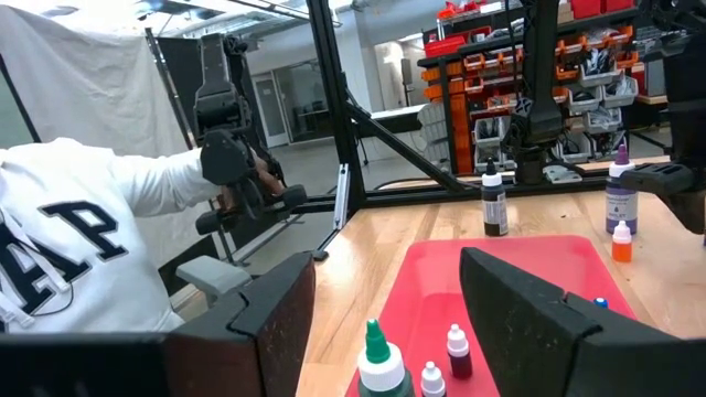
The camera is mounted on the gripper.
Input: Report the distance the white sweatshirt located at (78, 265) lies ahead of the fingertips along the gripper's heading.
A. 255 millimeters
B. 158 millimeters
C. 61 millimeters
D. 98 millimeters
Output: A. 255 millimeters
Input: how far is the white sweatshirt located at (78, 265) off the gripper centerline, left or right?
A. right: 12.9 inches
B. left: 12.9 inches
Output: B. left: 12.9 inches
